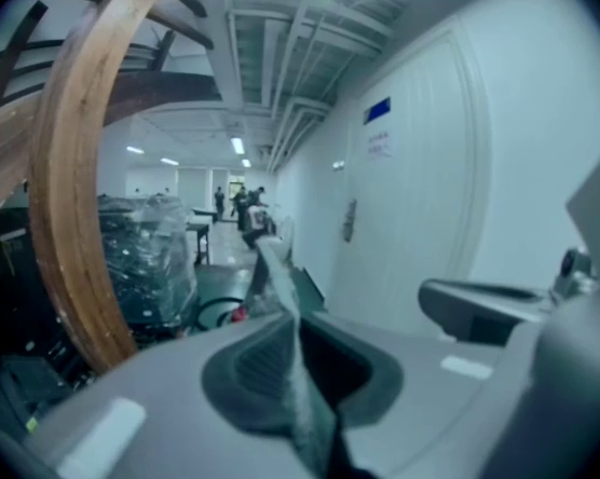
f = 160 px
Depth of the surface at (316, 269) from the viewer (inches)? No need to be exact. Maybe 78 in.
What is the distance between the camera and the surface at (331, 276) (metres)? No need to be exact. About 1.56 m from the camera.
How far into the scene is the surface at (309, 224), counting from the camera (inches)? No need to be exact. The surface at (309, 224) sits about 93 in away.
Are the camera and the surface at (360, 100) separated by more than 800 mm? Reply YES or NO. YES.
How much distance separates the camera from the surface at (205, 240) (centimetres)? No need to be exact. I'd say 259 cm.
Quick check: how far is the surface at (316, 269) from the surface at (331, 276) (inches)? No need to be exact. Best guess: 17 in.
